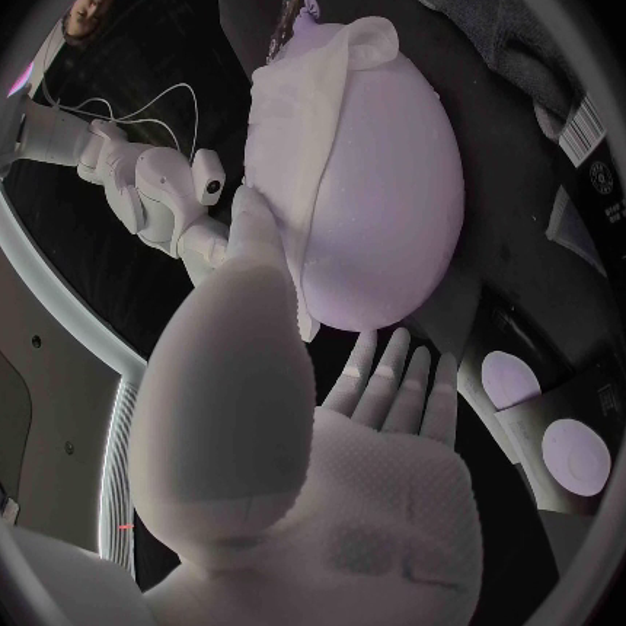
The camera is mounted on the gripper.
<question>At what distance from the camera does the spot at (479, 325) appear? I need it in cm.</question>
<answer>Approximately 14.3 cm.</answer>
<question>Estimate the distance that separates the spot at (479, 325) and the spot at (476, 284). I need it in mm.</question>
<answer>The distance is about 32 mm.</answer>
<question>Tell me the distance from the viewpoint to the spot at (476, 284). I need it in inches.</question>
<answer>The camera is 5.3 in from the spot at (476, 284).</answer>
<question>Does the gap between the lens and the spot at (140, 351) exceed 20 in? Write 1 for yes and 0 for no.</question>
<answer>1</answer>
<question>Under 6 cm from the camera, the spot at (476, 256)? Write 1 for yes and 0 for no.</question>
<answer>0</answer>
